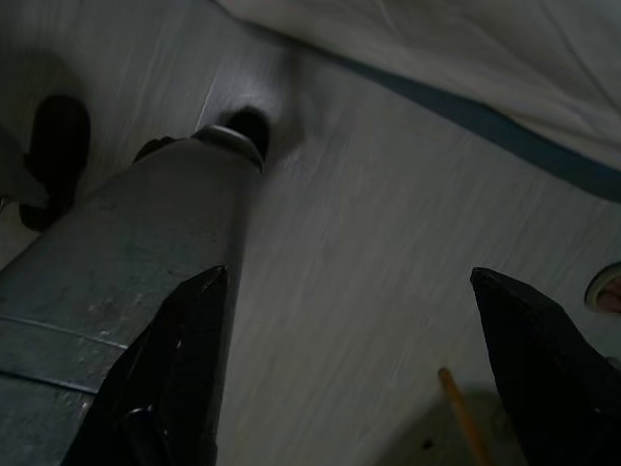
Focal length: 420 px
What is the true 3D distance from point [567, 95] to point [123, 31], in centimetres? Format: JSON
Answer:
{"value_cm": 50.8}
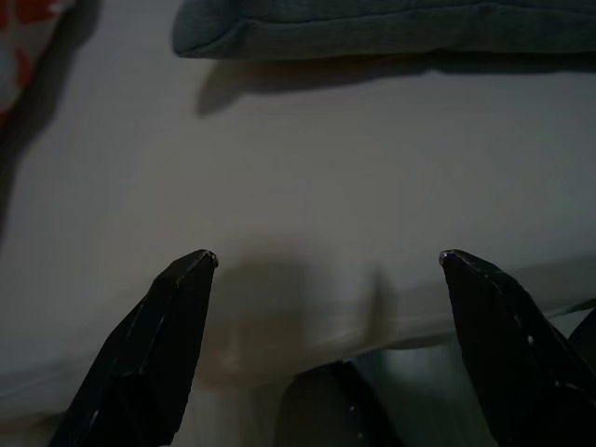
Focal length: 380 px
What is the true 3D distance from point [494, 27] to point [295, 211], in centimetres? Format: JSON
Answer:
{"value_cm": 14.1}
